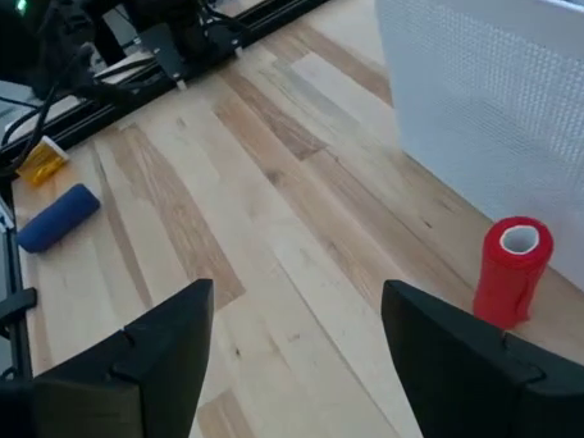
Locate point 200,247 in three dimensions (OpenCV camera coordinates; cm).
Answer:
(-10.3, 3.2, 45.7)

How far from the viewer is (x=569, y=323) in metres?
0.331

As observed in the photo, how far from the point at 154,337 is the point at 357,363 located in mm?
303

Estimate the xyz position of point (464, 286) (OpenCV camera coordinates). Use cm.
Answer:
(14.6, 5.8, 36.6)

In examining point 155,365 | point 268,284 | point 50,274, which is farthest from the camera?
point 50,274

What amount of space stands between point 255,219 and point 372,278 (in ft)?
0.482

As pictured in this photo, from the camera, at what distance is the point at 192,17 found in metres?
0.624

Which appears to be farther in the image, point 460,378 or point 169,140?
point 169,140

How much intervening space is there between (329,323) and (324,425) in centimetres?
8.4

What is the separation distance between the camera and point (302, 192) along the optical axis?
0.472 meters

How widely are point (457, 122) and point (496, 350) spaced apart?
313 mm

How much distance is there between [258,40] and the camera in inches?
27.57

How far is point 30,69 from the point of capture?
1.138 ft

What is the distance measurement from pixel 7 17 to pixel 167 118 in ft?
1.133

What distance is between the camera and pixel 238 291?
0.413m

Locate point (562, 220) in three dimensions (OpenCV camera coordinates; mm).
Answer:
(192, 2, 311)

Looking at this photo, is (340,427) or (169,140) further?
(169,140)

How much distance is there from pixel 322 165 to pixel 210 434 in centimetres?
30.3

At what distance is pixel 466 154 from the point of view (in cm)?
36.5

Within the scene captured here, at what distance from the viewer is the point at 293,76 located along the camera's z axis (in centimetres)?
61.2

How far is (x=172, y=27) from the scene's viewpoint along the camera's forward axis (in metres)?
0.629

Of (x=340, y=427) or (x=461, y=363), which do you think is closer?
(x=461, y=363)

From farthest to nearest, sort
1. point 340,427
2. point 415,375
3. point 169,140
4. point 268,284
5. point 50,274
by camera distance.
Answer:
point 169,140 > point 50,274 > point 268,284 > point 340,427 > point 415,375
